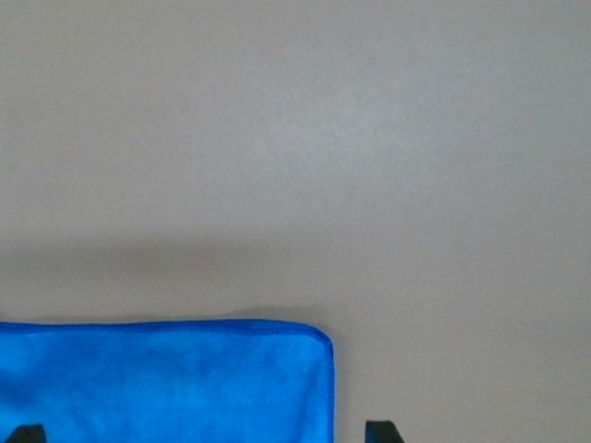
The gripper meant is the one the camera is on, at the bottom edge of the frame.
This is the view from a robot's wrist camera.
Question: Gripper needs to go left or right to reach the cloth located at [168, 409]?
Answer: left

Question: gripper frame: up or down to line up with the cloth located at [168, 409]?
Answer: down

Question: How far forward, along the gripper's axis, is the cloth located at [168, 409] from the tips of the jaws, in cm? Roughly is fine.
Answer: 27

